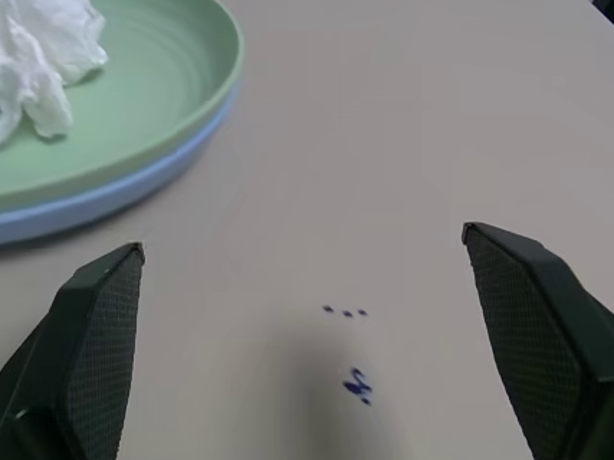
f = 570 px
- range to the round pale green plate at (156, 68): 9.6 inches
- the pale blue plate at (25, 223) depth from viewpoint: 6.2 inches
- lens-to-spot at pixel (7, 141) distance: 8.4 inches
